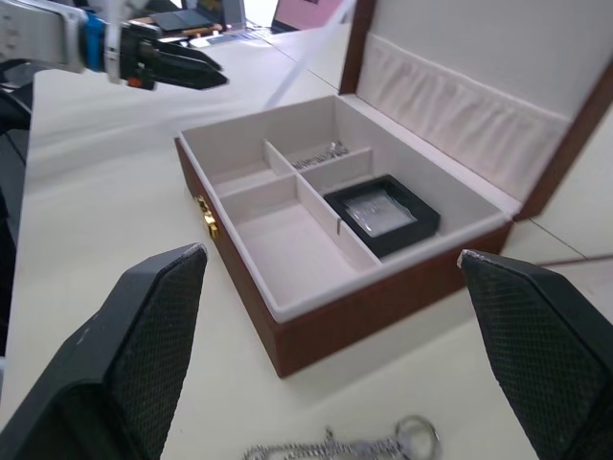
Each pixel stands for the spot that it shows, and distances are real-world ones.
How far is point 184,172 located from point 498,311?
1.011 feet

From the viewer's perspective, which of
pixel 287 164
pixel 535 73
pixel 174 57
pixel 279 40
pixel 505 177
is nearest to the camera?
pixel 535 73

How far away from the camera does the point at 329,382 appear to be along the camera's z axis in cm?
21.7

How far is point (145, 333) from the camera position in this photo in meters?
0.064

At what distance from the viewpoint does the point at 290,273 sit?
27.3cm

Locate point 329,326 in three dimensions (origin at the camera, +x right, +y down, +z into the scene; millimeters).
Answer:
(13, 53, 208)

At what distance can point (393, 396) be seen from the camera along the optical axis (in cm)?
21.0

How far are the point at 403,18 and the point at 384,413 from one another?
0.301 metres

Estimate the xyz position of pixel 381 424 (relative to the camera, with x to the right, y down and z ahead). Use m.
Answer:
(0.040, 0.103, 0.199)

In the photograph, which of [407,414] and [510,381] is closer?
[510,381]

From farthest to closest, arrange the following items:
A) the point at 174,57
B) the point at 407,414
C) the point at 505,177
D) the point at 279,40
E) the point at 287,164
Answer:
the point at 279,40 > the point at 174,57 > the point at 287,164 > the point at 505,177 > the point at 407,414

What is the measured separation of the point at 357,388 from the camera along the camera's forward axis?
0.214m

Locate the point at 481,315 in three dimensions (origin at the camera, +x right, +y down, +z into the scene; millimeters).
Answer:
(44, 22, 94)

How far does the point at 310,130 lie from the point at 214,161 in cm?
10.3

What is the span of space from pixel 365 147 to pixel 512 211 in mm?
152

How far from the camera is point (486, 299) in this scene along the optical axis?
0.092 m

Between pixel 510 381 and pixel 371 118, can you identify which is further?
pixel 371 118

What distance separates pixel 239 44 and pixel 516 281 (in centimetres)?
72.8

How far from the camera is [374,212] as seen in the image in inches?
11.93

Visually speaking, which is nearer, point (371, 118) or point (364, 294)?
point (364, 294)

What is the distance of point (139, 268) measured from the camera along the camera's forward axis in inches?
3.05

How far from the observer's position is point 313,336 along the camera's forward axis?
207mm

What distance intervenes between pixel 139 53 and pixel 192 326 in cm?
36.2
